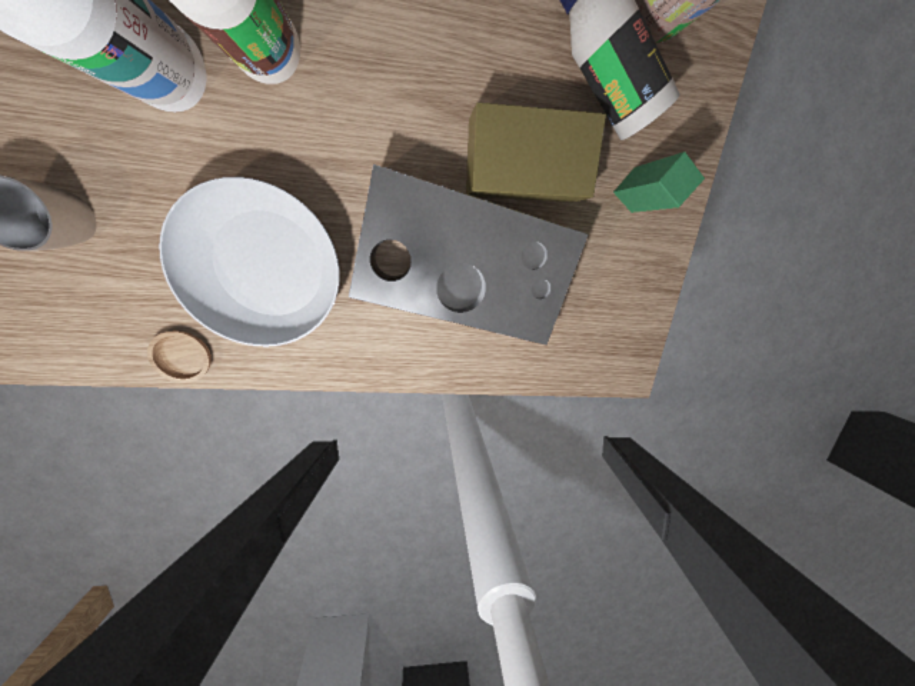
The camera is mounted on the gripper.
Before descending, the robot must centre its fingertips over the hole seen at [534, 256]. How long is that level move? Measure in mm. 105 millimetres.
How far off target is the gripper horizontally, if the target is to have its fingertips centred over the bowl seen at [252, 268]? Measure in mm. 159 millimetres.
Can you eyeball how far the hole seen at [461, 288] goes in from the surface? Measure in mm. 18 millimetres.
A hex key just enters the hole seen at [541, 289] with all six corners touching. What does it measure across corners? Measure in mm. 19 millimetres.
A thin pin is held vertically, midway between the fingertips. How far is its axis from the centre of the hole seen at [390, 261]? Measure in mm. 55 millimetres.
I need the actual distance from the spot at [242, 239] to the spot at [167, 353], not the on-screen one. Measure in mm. 145 millimetres.
